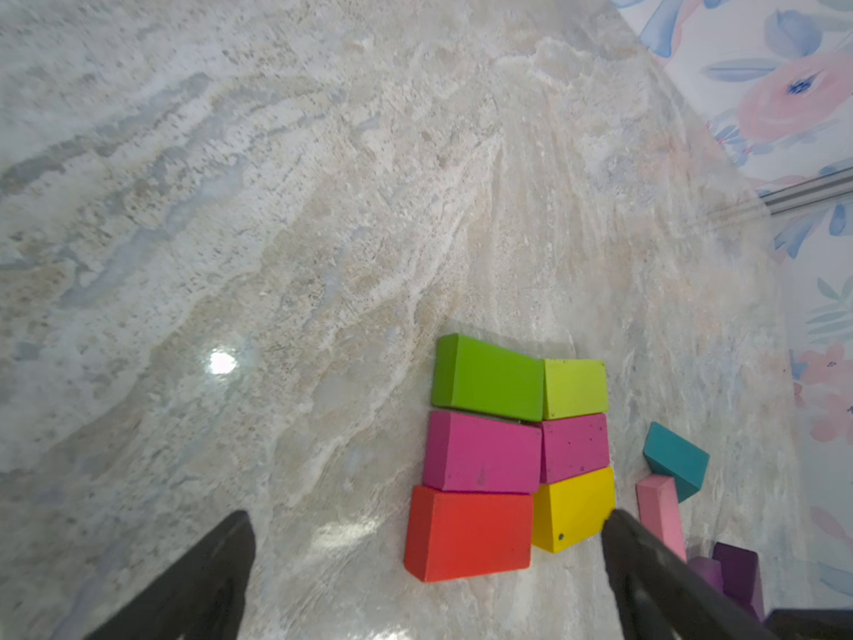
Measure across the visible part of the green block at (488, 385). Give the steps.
Real size ≈ 2.9 cm
Edges: (484, 412), (495, 346)
Size in the image = sqrt((495 - 484)^2 + (412 - 346)^2) = 67 px
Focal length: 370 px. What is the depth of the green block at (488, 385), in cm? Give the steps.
Depth = focal length * real size / size in the image = 370 * 2.9 / 67 = 16.0 cm
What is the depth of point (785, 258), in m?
0.648
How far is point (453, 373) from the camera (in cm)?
15.9
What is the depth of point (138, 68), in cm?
11.7
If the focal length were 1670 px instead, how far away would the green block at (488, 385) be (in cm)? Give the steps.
Depth = focal length * real size / size in the image = 1670 * 2.9 / 67 = 72.3 cm
